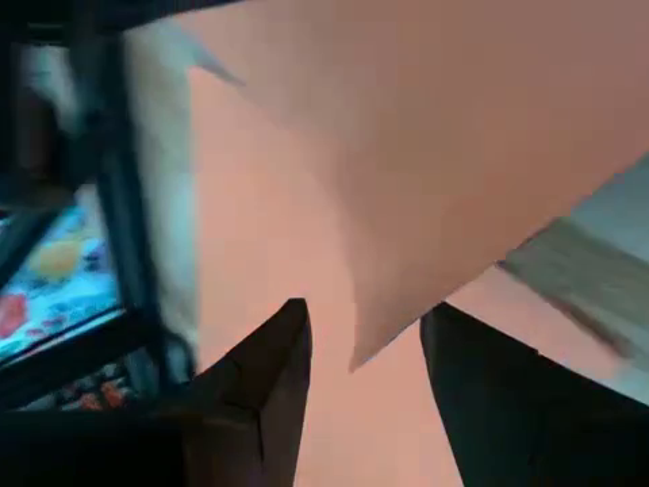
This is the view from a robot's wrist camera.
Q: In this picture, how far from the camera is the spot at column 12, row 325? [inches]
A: 15.4
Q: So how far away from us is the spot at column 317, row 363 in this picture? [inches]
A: 10.0
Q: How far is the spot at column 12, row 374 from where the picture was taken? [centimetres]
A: 38.7
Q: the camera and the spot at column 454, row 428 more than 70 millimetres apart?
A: Yes.
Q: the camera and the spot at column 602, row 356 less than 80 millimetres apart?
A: No.
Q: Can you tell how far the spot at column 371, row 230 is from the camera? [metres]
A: 0.181
